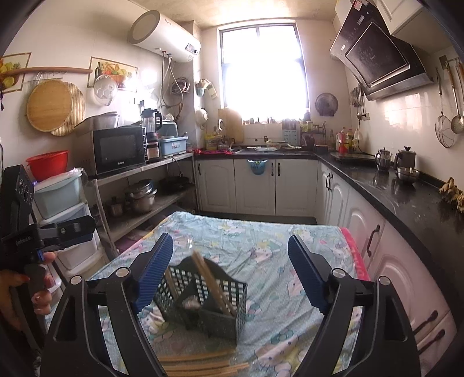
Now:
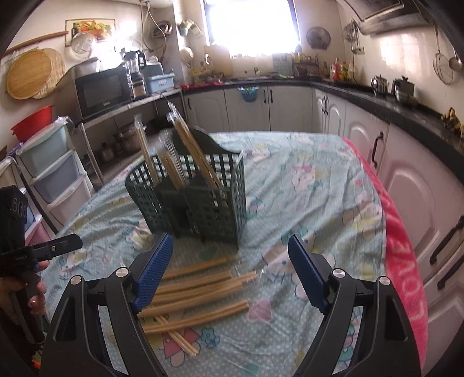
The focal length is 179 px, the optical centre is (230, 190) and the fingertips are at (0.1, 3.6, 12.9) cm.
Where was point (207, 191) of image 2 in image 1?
[217, 315]
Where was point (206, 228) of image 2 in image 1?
[213, 330]
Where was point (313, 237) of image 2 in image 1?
[296, 340]
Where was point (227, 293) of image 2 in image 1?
[225, 376]
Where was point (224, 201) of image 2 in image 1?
[228, 314]
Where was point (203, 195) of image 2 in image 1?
[213, 316]
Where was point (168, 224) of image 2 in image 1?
[179, 316]
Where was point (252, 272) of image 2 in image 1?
[245, 363]
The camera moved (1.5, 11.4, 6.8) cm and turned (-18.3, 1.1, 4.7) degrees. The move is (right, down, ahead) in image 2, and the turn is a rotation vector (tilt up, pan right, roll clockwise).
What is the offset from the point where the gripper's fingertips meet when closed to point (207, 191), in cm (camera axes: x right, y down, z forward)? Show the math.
Match in image 1: (217, 315)
Lens distortion: too large to triangulate
Depth by eye ≈ 20.9 cm
Right of the camera = (x - centre x) · depth / focal length = (207 - 230) · 20.9 / 179 = -2.7 cm
Down from the camera = (y - centre y) · depth / focal length = (191 - 190) · 20.9 / 179 = 0.1 cm
Offset = (right, down, depth) - fingertips = (-2.7, 0.1, 20.9) - (0.1, 3.6, 12.9) = (-2.8, -3.5, 8.0) cm
Between the fingers? no
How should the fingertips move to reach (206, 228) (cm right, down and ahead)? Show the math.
Match in image 1: (213, 330)
Lens distortion: too large to triangulate
Depth by eye ≈ 25.7 cm
Right of the camera ≈ -3.5 cm
Down from the camera ≈ 5.6 cm
Offset = (right, down, depth) - fingertips = (-3.5, 5.6, 25.7) - (0.1, 3.6, 12.9) = (-3.6, 2.0, 12.8) cm
Between the fingers? no
